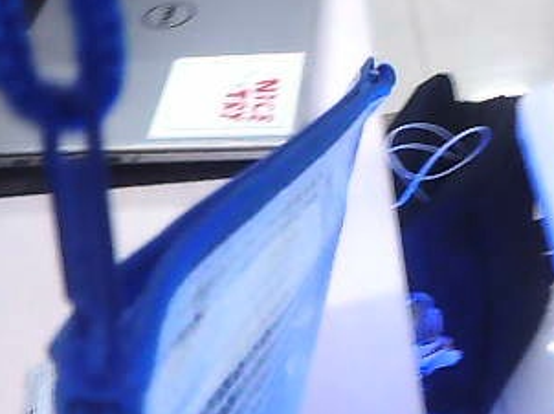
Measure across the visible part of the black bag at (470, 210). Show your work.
True size ≈ 44.8 cm
Opposite edges: (451, 77), (498, 398)
Apparent size = sqrt((498 - 451)^2 + (398 - 77)^2) = 324 px
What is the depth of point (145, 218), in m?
0.503
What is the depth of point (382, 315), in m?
0.412
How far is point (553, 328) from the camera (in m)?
1.294
